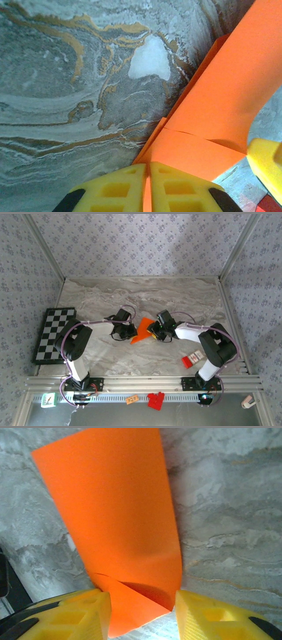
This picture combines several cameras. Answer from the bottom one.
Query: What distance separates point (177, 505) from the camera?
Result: 82 millimetres
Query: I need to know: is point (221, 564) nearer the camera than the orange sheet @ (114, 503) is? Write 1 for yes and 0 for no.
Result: 1
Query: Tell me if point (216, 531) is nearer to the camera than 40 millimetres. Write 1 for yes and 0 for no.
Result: 0
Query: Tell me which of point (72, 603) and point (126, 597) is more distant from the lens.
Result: point (126, 597)
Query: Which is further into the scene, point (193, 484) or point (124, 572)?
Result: point (124, 572)
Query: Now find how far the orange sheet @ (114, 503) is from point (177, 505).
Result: 38 millimetres
